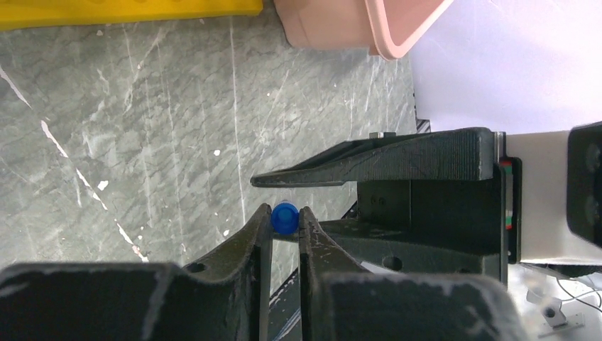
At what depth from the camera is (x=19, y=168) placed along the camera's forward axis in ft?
0.709

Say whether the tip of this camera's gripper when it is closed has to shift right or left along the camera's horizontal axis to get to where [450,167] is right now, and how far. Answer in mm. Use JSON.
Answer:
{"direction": "right", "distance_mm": 73}

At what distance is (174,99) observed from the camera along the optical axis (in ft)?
0.951

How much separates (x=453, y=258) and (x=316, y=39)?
279mm

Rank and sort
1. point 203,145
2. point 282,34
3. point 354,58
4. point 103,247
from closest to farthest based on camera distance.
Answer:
point 103,247
point 203,145
point 282,34
point 354,58

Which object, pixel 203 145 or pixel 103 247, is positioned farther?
pixel 203 145

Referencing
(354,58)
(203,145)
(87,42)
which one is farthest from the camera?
(354,58)

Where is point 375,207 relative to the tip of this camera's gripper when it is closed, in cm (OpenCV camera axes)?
(5.5, 0.5, 4.9)

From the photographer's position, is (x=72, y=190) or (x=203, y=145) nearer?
(x=72, y=190)

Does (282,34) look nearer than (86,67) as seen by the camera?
No

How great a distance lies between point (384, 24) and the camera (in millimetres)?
270

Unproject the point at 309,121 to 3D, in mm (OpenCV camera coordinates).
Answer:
(13, -71, 434)

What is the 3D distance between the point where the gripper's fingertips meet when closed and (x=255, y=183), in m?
0.035

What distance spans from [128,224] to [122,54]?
0.148m

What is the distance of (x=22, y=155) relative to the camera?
0.216m

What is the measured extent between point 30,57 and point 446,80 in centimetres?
69.6

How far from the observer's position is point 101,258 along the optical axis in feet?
0.869

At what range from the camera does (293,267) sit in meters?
0.074

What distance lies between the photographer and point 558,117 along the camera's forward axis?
1.895 ft

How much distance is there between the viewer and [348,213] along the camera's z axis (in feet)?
1.787

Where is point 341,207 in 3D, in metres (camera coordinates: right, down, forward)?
(0.071, 0.061, 0.527)

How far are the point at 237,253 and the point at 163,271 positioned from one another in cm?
5.2

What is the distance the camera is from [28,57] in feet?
0.691

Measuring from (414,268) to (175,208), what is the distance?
240 millimetres

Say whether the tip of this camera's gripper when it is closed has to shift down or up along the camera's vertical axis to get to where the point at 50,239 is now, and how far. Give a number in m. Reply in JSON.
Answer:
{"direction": "down", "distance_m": 0.035}

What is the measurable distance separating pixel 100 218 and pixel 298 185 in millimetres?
195

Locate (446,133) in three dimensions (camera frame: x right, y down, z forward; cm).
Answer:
(6.5, -1.7, 13.6)
